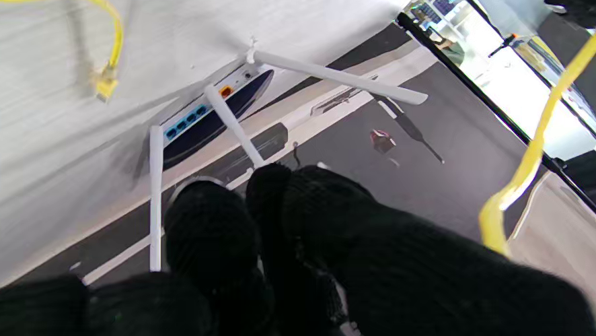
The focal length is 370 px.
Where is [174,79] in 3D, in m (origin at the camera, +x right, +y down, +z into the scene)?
(-0.122, -0.086, 0.357)

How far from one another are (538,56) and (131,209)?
5.305 ft

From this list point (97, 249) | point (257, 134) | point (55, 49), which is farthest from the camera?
point (257, 134)

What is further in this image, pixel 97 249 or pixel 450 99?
pixel 450 99

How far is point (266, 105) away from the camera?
75.8cm

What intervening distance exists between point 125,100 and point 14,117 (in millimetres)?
100

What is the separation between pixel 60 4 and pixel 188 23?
117 mm

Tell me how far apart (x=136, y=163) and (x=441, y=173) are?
69.2 cm

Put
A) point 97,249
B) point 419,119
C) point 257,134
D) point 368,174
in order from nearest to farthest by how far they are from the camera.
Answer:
point 97,249 < point 257,134 < point 368,174 < point 419,119

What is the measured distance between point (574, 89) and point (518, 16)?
36.2 centimetres

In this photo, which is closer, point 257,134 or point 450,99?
point 257,134

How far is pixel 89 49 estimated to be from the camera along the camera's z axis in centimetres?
23.6

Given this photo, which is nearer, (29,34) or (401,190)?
(29,34)

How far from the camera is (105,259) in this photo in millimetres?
508

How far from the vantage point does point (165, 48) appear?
0.303 metres

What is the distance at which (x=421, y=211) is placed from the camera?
804 millimetres

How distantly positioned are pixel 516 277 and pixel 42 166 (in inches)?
13.80

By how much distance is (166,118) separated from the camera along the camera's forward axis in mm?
415

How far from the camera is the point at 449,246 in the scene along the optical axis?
2.53 inches

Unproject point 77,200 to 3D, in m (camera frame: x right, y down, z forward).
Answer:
(-0.260, 0.038, 0.403)

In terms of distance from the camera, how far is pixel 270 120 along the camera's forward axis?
29.32 inches

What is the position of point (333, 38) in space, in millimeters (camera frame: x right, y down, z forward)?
(58, -225, 677)

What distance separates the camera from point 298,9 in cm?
45.2
